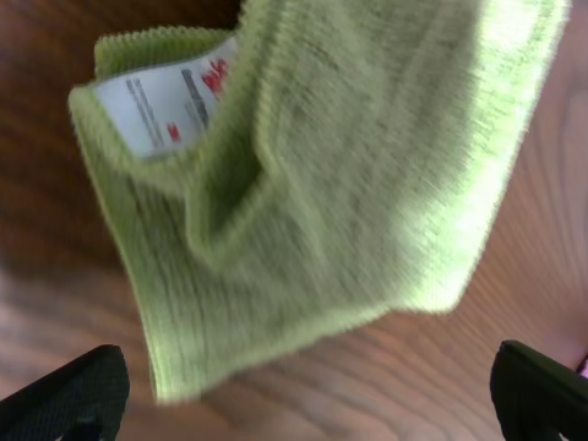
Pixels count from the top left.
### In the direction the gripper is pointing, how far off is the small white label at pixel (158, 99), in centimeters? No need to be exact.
3 cm.

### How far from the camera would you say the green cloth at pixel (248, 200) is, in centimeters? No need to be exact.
10 cm.

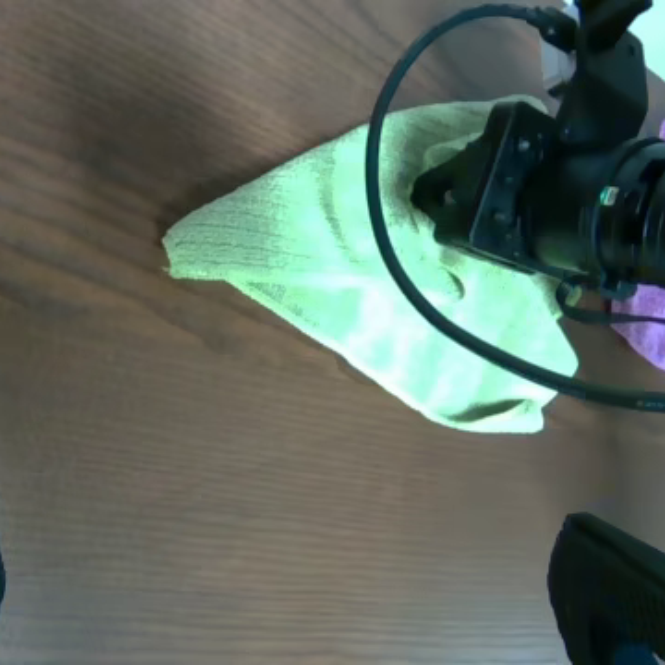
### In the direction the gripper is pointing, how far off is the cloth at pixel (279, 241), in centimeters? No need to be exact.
22 cm.

